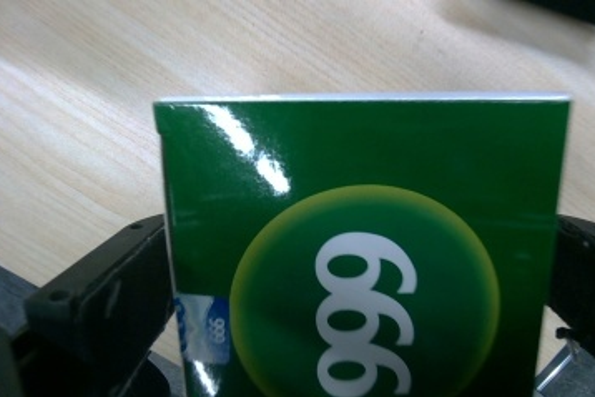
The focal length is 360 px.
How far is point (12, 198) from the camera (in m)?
0.14
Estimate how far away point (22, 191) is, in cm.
14.3
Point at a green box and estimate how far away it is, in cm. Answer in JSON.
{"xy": [361, 206], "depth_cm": 6.7}
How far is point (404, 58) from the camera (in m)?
0.13
